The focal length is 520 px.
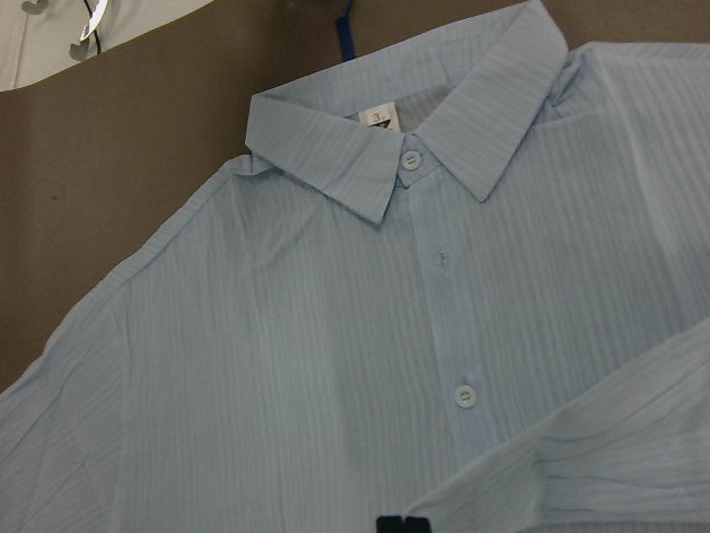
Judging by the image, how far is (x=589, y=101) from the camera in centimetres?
30.1

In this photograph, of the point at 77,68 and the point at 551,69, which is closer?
the point at 551,69

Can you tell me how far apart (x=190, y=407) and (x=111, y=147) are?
22.5 centimetres

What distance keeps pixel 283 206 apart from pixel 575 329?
203 mm

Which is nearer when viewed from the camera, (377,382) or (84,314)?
(377,382)

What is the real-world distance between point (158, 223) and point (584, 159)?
0.992 ft

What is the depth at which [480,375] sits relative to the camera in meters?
0.298

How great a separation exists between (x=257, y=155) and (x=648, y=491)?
0.309m

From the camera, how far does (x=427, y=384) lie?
1.014 feet

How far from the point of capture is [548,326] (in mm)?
290

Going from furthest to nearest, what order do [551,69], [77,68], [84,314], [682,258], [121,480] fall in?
1. [77,68]
2. [84,314]
3. [121,480]
4. [551,69]
5. [682,258]

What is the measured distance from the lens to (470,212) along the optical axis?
12.53 inches

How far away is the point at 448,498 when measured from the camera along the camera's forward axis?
0.640ft

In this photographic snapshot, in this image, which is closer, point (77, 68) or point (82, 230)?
point (82, 230)

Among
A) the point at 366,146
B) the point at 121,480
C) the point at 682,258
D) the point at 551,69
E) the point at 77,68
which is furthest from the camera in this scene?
the point at 77,68

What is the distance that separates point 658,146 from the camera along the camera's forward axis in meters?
0.285

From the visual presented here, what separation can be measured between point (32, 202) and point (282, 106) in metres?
0.251

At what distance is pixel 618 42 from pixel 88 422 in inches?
17.46

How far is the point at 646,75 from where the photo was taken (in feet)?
0.961

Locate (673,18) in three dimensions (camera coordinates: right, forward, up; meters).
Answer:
(0.180, 0.292, 0.140)

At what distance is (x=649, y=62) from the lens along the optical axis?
11.55 inches

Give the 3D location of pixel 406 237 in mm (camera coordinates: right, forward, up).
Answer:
(33, 329, 18)

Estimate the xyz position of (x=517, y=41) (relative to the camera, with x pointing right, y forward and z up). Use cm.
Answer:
(9.9, 31.9, 13.8)
